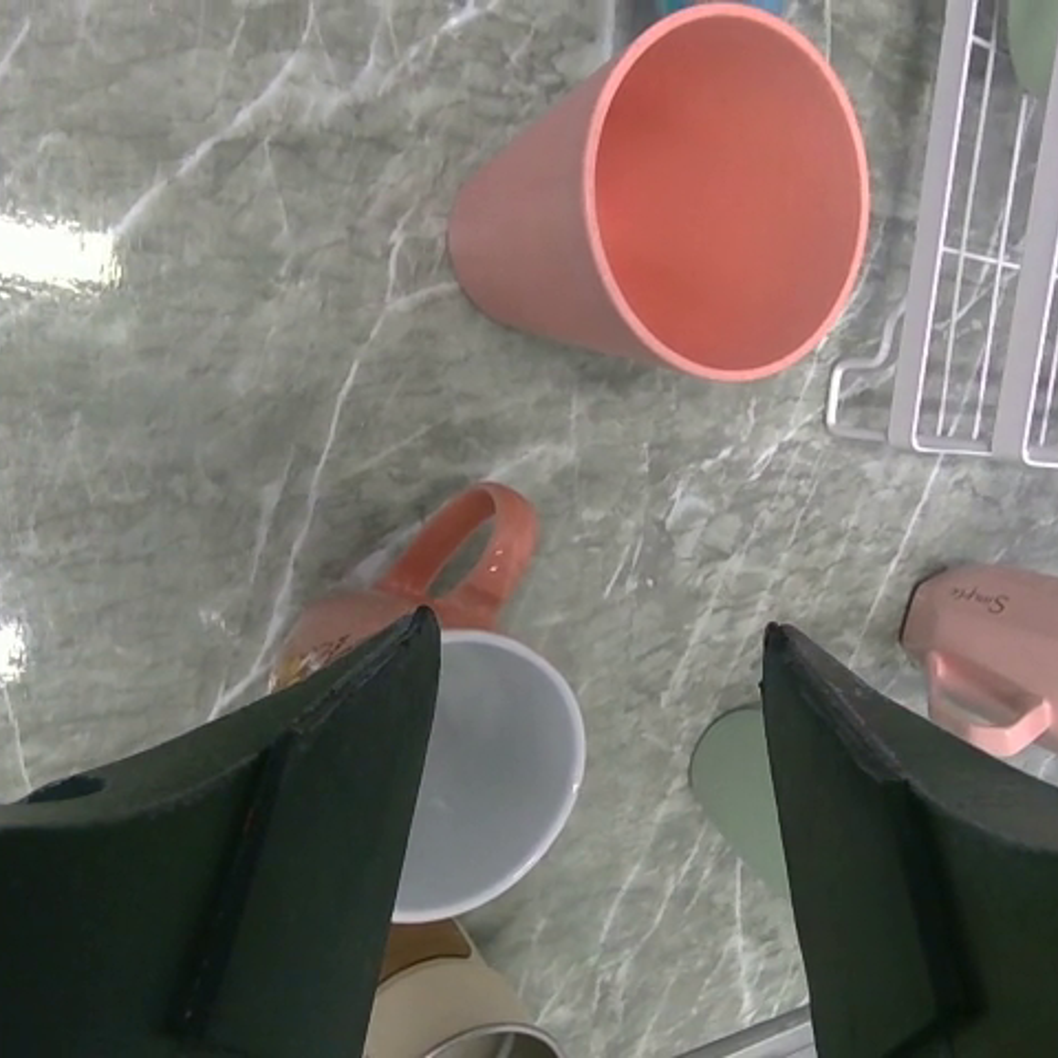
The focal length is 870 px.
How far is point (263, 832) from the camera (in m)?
0.081
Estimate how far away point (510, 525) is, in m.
0.248
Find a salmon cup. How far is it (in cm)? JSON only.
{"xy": [695, 201], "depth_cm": 27.4}
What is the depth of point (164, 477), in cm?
27.0
